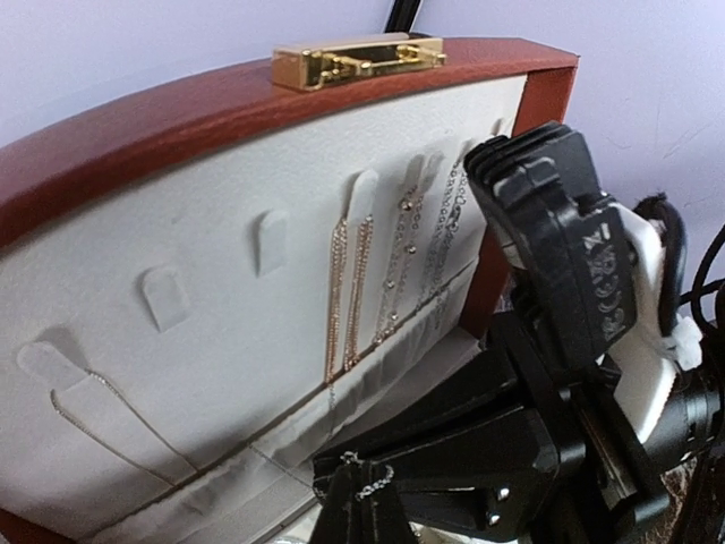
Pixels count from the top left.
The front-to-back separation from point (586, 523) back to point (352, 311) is 0.05 meters.
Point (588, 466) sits 0.09 meters from the camera.
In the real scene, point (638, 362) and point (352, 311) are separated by 0.09 meters, point to point.
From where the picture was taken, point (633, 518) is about 0.07 meters away.
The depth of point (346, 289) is 0.12 meters.
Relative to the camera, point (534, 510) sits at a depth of 0.10 meters.
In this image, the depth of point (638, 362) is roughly 0.09 meters.
